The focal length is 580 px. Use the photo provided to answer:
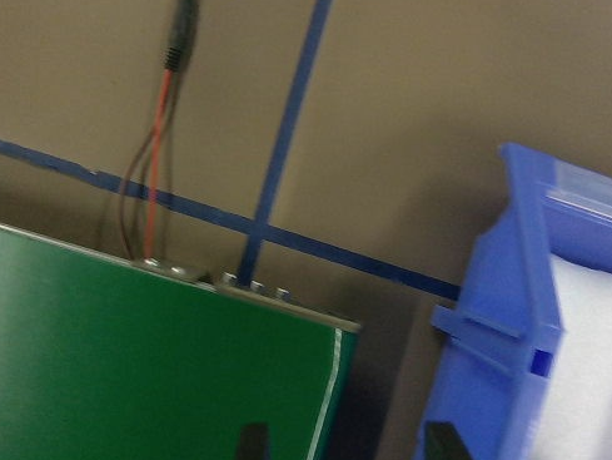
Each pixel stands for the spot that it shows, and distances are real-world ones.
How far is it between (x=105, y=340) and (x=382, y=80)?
0.748ft

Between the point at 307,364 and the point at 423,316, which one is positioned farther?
the point at 423,316

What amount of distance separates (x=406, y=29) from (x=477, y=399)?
230mm

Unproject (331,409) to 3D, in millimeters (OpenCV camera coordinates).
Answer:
(13, 94, 302)

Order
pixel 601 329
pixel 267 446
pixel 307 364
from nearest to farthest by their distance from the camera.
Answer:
pixel 267 446 < pixel 307 364 < pixel 601 329

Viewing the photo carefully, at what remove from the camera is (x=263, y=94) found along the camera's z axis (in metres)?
0.368

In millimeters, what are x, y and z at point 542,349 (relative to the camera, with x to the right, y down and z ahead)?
(97, 49, 238)

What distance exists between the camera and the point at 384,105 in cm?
37.4

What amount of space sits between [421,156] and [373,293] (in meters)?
0.094

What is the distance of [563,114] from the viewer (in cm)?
38.3

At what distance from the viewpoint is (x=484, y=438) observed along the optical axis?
264 millimetres

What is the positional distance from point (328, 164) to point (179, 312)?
13.8 centimetres

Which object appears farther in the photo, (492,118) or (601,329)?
(492,118)

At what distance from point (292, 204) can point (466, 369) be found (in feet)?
0.471

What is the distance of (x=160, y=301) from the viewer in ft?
0.967

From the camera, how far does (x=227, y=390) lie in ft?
0.974

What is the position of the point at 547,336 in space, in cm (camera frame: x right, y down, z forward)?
(9.9, 4.4, 23.9)

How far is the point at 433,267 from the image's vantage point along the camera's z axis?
37.7cm

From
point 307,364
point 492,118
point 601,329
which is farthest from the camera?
point 492,118

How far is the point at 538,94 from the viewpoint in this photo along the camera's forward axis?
0.381 m

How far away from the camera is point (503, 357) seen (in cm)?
25.8

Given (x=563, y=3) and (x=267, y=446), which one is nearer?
(x=267, y=446)

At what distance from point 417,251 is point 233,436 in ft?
0.537
